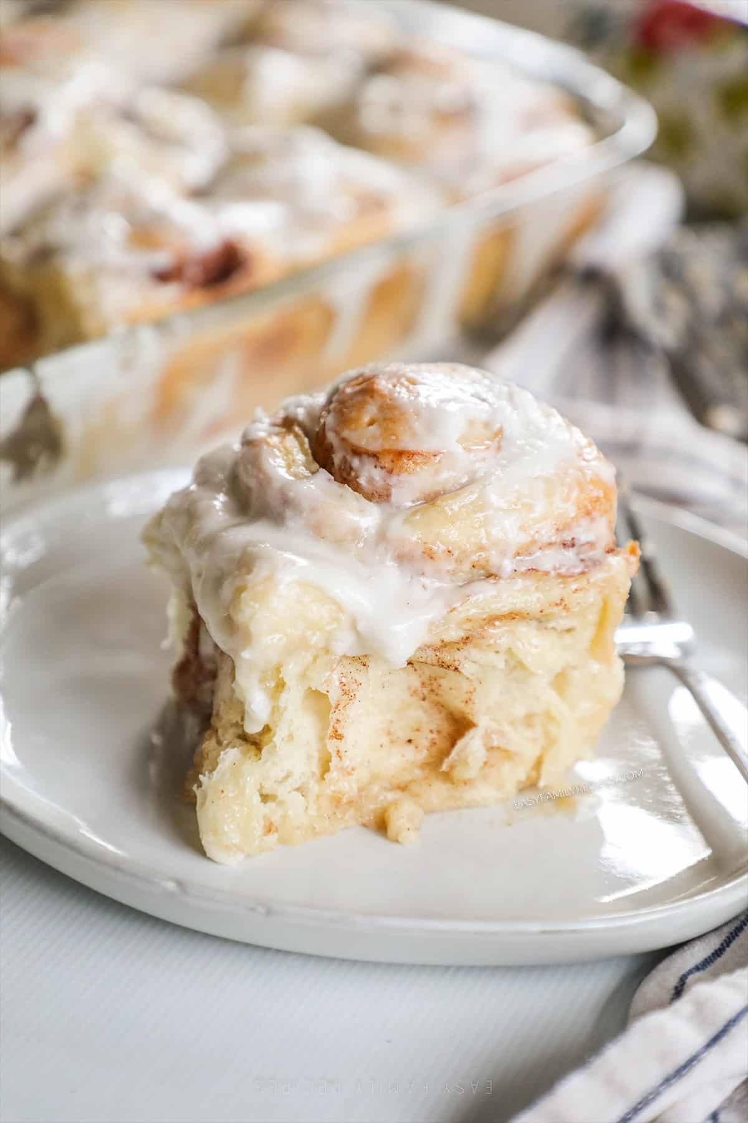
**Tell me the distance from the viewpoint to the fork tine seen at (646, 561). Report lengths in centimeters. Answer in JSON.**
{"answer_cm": 37}

